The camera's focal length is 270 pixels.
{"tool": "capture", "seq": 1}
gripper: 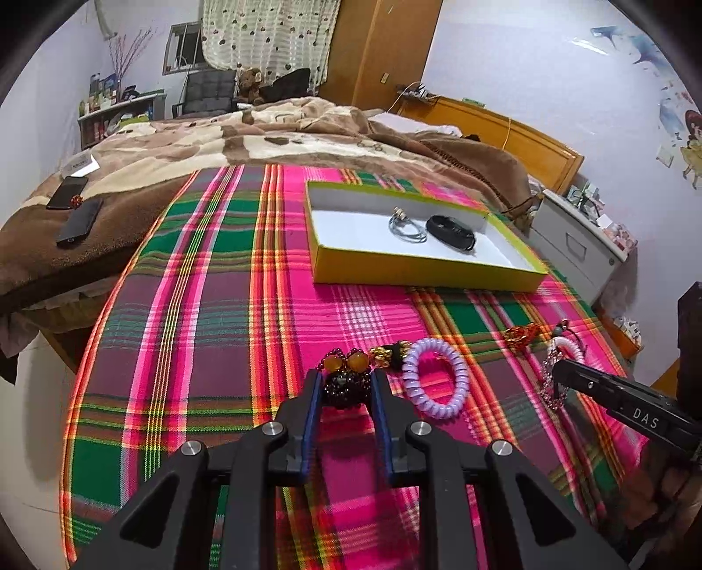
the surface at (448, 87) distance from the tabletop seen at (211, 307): 2.140 m
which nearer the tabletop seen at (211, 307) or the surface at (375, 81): the tabletop seen at (211, 307)
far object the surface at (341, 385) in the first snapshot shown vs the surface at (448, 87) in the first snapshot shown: the surface at (448, 87) in the first snapshot shown
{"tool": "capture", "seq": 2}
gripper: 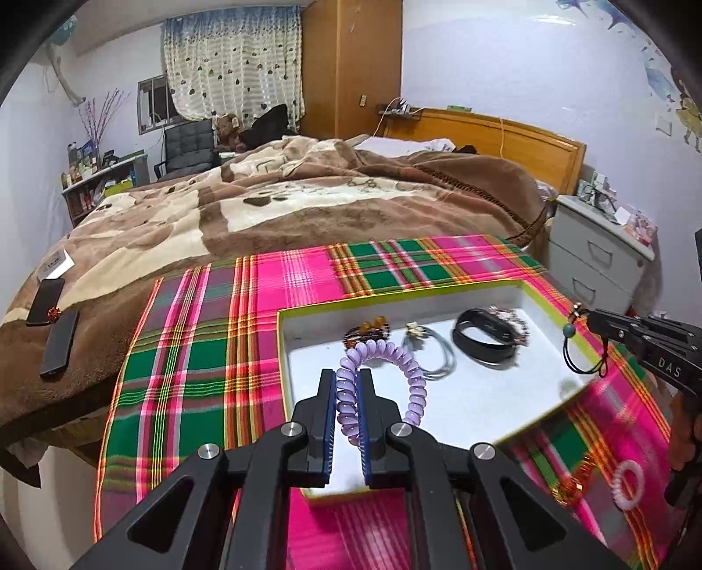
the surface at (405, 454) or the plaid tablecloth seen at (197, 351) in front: the surface at (405, 454)
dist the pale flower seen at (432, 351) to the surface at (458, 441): 0.086 m
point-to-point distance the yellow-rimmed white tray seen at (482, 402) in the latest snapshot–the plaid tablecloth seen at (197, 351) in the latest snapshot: 0.251 m
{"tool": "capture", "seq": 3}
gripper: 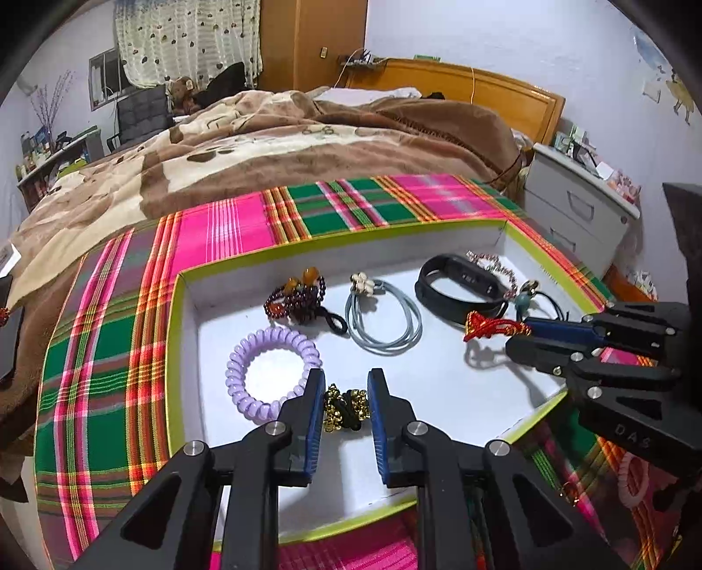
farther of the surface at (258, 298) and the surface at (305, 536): the surface at (258, 298)
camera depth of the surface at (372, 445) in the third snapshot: 0.116 m
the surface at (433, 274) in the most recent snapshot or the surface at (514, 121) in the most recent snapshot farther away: the surface at (514, 121) in the most recent snapshot
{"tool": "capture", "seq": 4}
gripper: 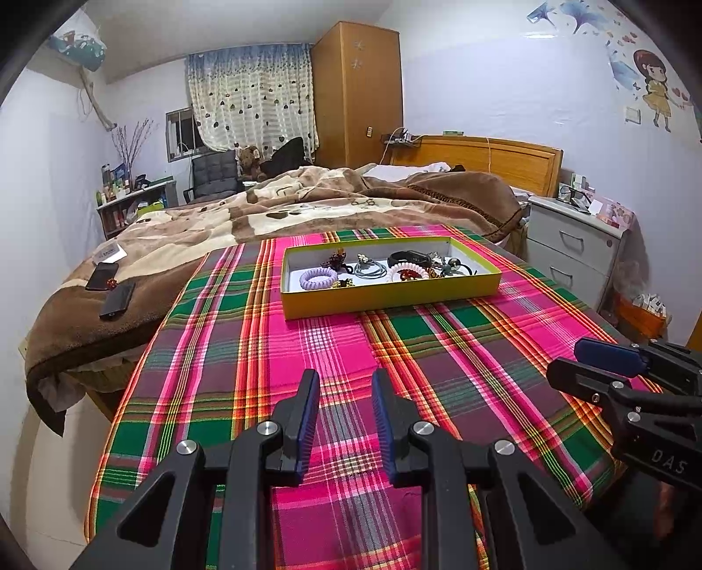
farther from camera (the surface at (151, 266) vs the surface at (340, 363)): the surface at (151, 266)
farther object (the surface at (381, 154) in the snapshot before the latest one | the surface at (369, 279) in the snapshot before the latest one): the surface at (381, 154) in the snapshot before the latest one
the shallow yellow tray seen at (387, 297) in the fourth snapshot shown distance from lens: 0.297 m
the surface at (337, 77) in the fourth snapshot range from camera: 1.611 m
